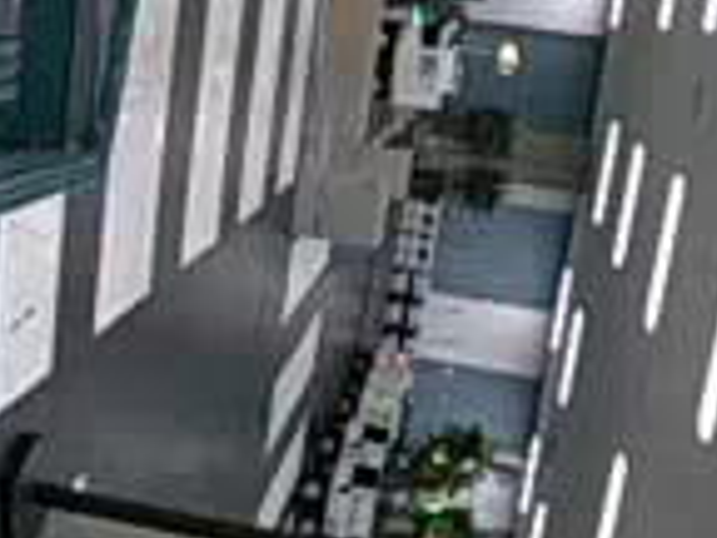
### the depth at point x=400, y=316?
About 13.47 metres.

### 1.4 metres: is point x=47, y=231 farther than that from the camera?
yes

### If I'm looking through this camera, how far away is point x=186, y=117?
It's about 3.89 metres away.

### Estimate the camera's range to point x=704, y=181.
I'd estimate 7.78 metres.

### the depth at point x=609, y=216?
The camera is 12.20 metres from point x=609, y=216.

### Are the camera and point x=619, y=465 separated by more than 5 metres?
yes

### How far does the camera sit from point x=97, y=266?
Somewhere near 3.22 metres.

